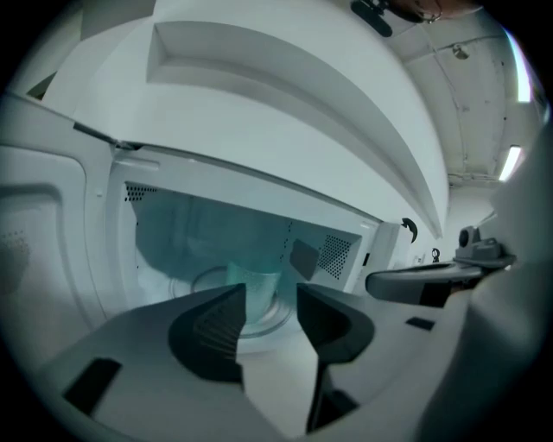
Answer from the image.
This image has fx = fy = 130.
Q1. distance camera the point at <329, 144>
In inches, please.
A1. Looking through the camera, the point at <329, 144> is about 17.9 in away.

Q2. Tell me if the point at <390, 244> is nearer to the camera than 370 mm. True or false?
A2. true

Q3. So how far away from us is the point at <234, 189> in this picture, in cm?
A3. The point at <234, 189> is at a depth of 10.2 cm.

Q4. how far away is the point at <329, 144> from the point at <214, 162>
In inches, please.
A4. The distance separating the point at <214, 162> and the point at <329, 144> is roughly 20.3 in.

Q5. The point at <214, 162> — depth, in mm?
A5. Measured from the camera, the point at <214, 162> is 93 mm away.

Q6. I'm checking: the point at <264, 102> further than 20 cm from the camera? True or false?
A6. true

